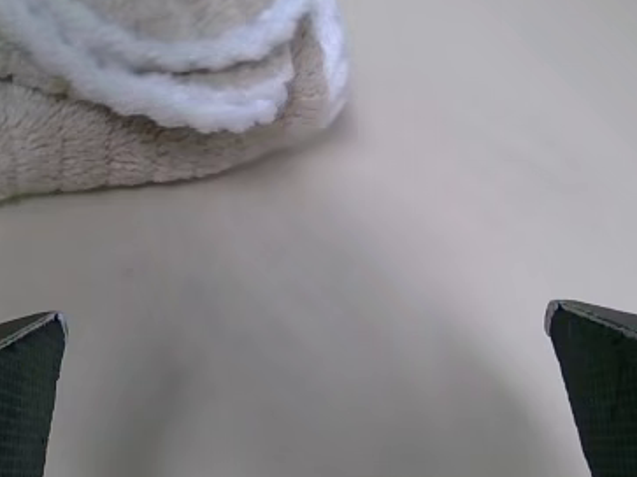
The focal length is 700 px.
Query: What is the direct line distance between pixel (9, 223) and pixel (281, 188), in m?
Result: That's roughly 0.074 m.
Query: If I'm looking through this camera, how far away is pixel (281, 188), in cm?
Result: 19.6 cm or so.
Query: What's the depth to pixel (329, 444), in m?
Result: I'd say 0.151 m.
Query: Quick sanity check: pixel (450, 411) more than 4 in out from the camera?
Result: Yes.
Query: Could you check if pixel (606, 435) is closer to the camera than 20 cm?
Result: Yes.
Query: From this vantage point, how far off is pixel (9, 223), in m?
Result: I'd estimate 0.160 m.
